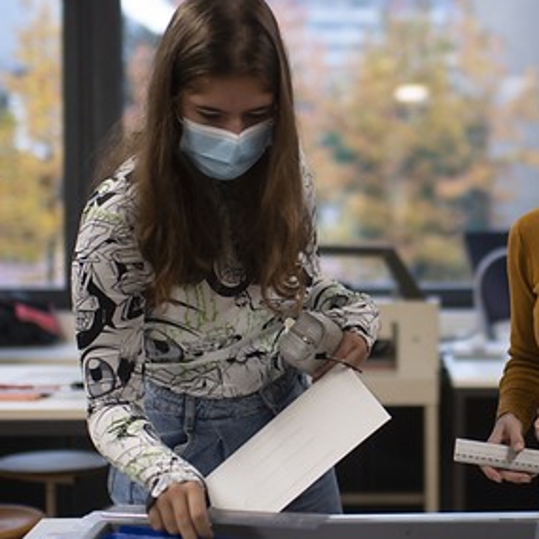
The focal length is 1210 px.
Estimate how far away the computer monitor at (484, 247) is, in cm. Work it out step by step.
Opposite edges: (462, 239), (508, 239)
Real size ≈ 16.9 cm
Size in pixels = 508 − 462 = 46 px
Depth = focal length × real size / size in pixels = 1210 × 16.9 / 46 = 444.5 cm
